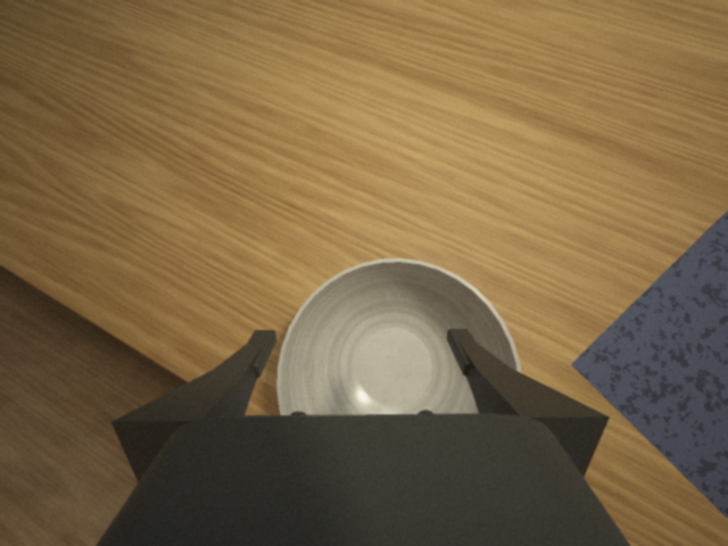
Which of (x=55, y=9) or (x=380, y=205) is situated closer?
(x=380, y=205)

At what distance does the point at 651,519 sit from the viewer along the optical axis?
0.871 feet

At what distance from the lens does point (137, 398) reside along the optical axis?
0.536m

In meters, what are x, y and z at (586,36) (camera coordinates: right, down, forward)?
(0.289, -0.306, 0.374)

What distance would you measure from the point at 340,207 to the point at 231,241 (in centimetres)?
14.0

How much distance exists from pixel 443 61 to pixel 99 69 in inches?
19.58

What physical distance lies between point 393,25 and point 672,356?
51.9cm

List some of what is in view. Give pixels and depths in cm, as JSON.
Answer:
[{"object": "bowl", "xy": [386, 342], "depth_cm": 31.1}]

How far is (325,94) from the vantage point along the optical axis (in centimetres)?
38.6

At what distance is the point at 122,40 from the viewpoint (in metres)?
0.433

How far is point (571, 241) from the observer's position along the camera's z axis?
32.2 centimetres

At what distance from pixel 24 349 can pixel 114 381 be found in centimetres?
15.0

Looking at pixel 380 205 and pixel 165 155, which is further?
pixel 165 155

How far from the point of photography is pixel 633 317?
30.1 centimetres

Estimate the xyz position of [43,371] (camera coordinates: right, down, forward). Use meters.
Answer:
(-0.538, 0.165, 0.484)

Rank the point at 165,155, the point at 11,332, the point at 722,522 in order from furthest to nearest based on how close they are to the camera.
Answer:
the point at 11,332
the point at 165,155
the point at 722,522

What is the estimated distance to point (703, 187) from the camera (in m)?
0.323

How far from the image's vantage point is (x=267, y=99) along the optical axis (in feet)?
1.285
